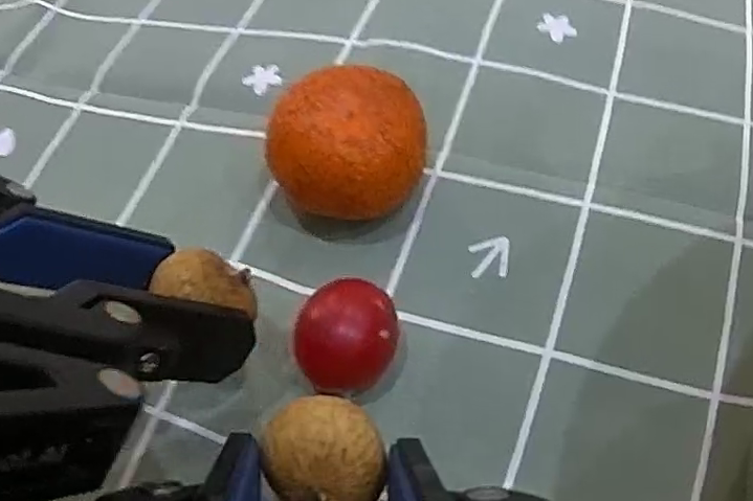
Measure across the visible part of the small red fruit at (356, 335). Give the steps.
Real span ≈ 2.7 cm
Edge pixels: (292, 335), (399, 335)
Span in pixels = 399 − 292 = 107 px
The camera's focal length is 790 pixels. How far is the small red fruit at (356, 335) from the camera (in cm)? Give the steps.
Distance = focal length × real span ÷ span in pixels = 790 × 2.7 ÷ 107 = 19.9 cm
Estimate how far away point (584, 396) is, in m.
0.20
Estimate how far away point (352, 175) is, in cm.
21.2
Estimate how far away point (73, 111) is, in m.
0.29
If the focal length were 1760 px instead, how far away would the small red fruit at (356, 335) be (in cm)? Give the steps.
Distance = focal length × real span ÷ span in pixels = 1760 × 2.7 ÷ 107 = 44.4 cm
